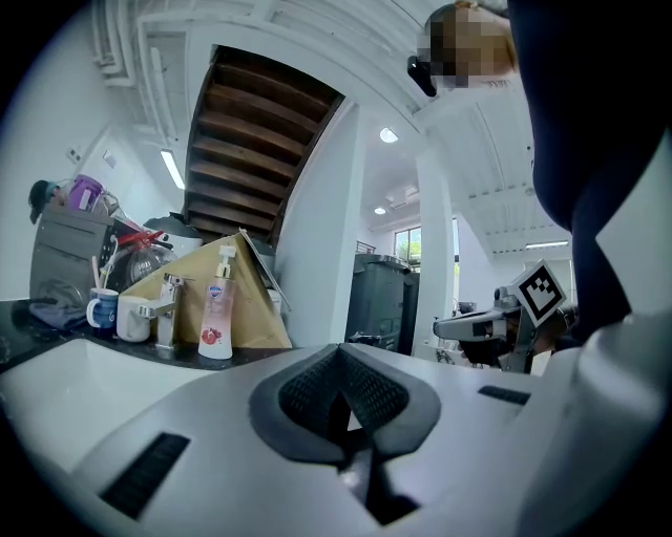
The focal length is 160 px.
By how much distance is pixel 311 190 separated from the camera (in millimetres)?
1496

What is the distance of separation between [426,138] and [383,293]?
66.93 inches

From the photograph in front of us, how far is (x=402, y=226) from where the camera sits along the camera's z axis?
17.565 ft

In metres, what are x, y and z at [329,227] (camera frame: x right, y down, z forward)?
(-0.041, -0.273, 0.995)

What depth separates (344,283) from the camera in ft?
2.691

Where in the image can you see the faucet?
[164, 312]

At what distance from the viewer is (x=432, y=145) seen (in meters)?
1.290

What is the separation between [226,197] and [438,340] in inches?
95.09

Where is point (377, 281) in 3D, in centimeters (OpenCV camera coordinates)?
(27.7, 8.1, 102.8)

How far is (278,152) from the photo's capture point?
1.387 metres

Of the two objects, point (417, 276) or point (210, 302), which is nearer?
point (210, 302)

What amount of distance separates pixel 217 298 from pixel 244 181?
1757 millimetres

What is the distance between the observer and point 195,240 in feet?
3.334

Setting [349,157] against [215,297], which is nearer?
[215,297]

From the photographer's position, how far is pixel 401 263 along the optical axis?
111.5 cm

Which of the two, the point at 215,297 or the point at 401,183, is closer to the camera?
the point at 215,297

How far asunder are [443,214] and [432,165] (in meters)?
0.602

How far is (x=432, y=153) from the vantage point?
1.283 meters
